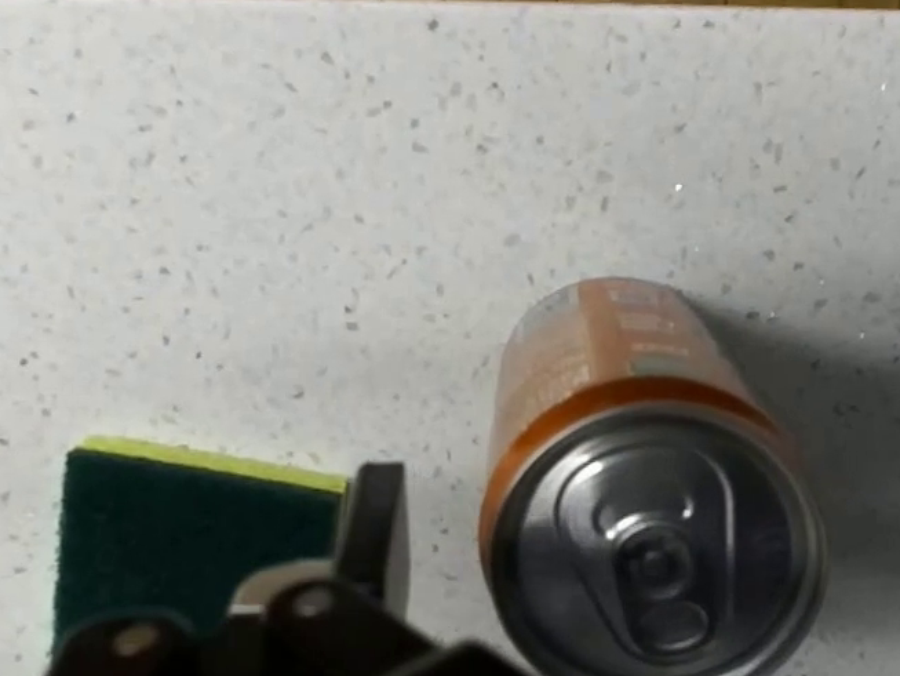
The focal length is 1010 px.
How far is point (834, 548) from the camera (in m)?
0.27
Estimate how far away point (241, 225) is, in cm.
25.0
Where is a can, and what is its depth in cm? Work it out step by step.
Pixel: (653, 562)
Edge pixels: (480, 549), (790, 441)
Span in pixels = √((790 − 480)² + (549 − 441)²) = 328 px
Actual span ≈ 5.3 cm
Distance = focal length × actual span ÷ span in pixels = 1010 × 5.3 ÷ 328 = 16.3 cm
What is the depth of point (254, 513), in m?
0.25
